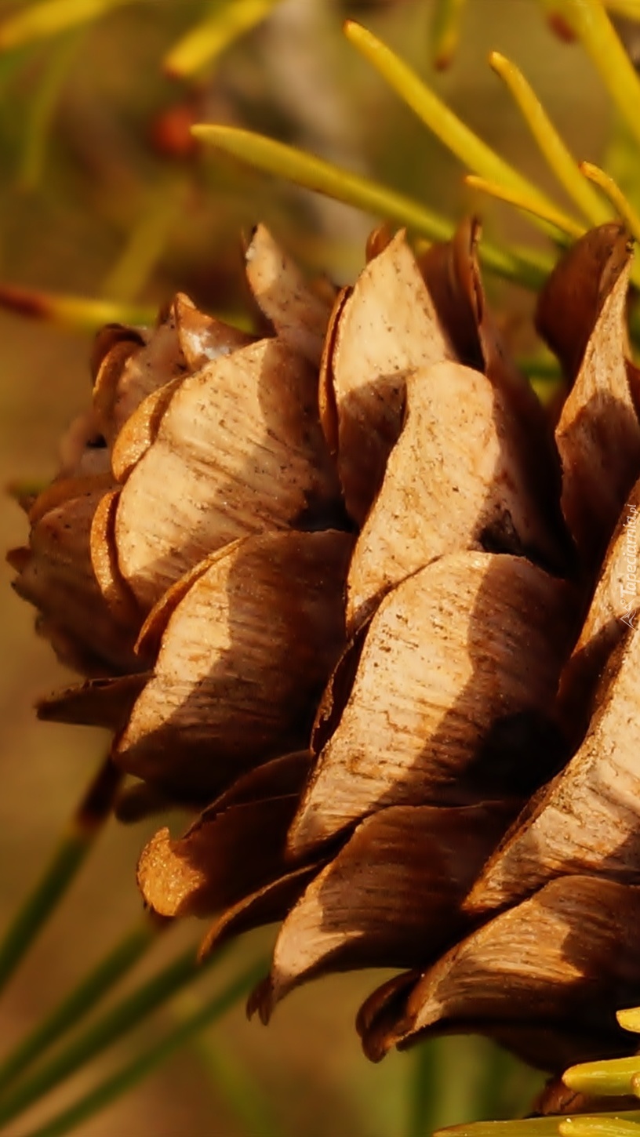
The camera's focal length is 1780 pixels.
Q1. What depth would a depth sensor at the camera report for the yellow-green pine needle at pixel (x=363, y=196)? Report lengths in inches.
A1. 3.0

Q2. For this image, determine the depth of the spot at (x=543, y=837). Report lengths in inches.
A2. 2.5

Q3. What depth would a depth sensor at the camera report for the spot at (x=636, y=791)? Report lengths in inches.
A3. 2.5

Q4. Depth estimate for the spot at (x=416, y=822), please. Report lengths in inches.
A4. 2.6

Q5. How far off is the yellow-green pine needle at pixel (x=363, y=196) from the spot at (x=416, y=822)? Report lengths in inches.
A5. 1.1

